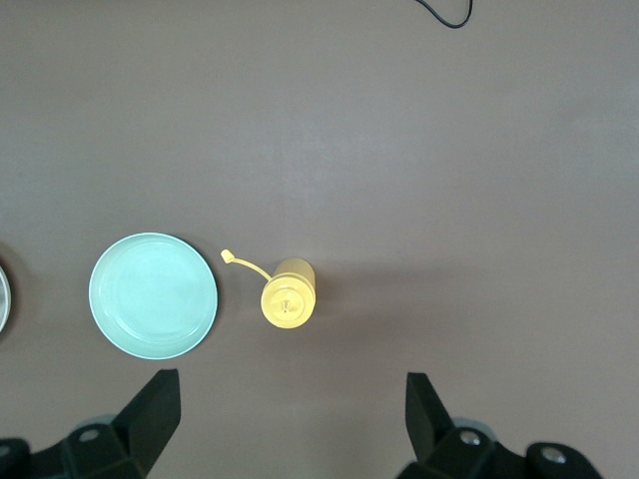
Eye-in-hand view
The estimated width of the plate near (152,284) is 19.7 cm.
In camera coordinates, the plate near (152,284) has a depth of 60.3 cm.
